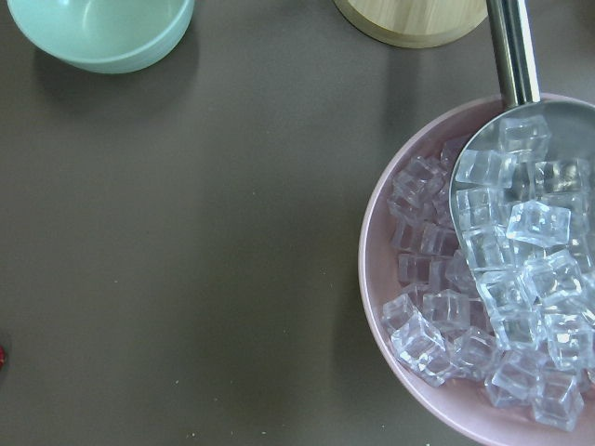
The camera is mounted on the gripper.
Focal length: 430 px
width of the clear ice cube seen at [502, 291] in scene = 2.3 cm
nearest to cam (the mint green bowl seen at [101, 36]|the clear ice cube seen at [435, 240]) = The clear ice cube
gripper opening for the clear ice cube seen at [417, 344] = 2.8 cm
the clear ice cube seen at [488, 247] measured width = 2.5 cm
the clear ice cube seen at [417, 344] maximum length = 4.5 cm
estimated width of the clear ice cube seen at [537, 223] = 2.3 cm
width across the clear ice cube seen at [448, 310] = 2.9 cm
